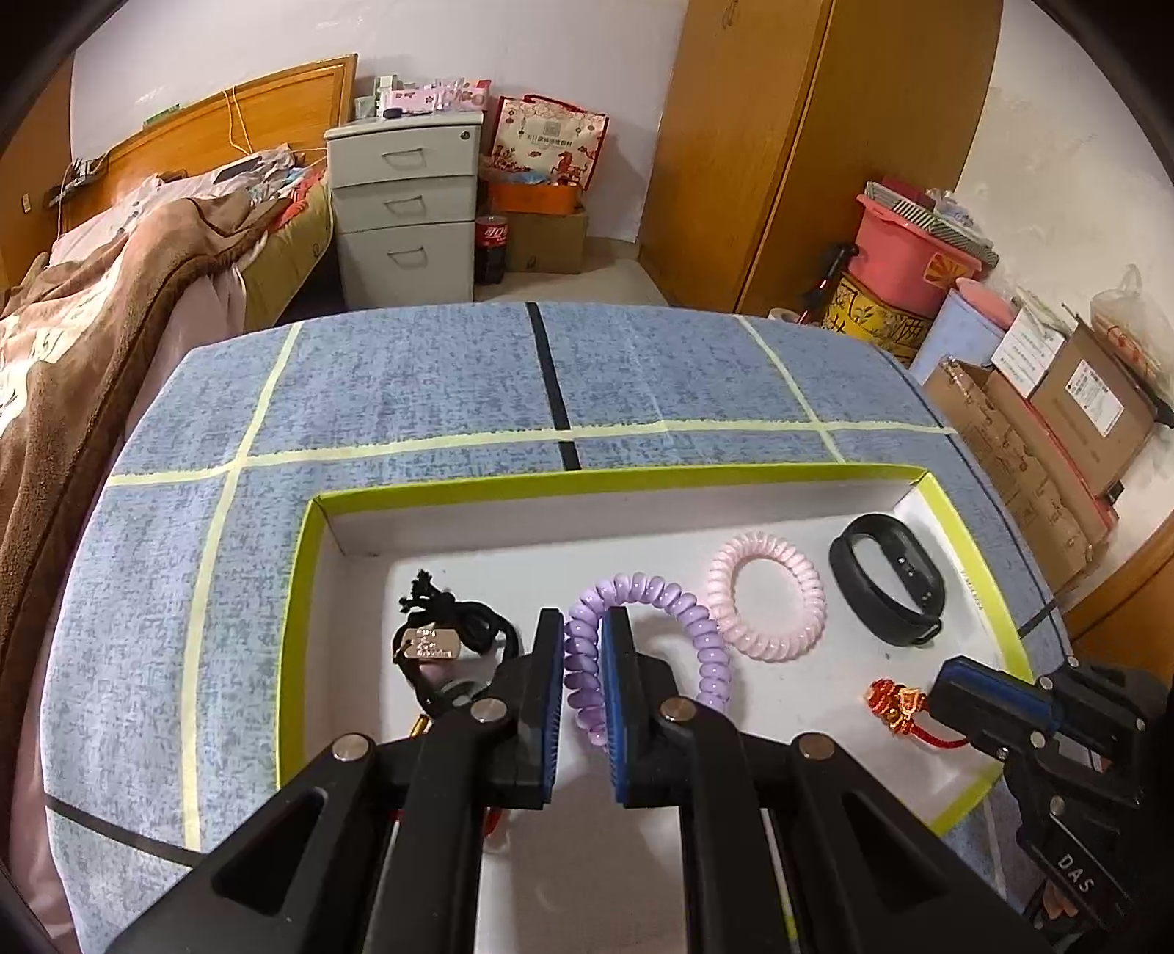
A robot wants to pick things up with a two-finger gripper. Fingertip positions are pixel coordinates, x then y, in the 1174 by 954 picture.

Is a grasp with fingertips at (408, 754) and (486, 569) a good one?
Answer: Yes

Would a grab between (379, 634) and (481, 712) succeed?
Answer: Yes

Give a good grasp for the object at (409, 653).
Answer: [[379, 638], [506, 680]]

